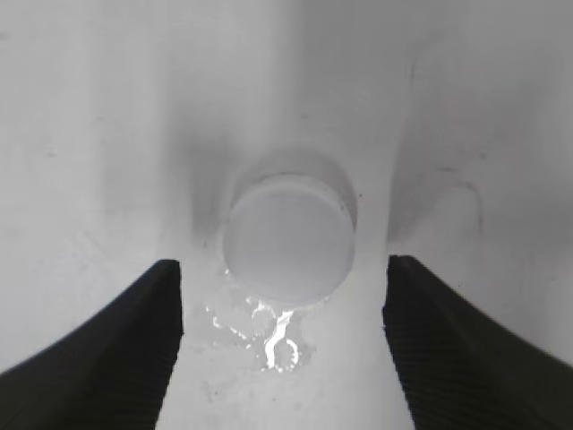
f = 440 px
[INFO] the spot at pixel 187,24 vs the spot at pixel 65,232 closest: spot at pixel 187,24
[INFO] depth to the spot at pixel 49,275 (cm): 15.3
[INFO] sensor-to-spot at pixel 311,267 distance (cm): 13.9
[INFO] the spot at pixel 456,229 depth from viewpoint (cm): 13.5
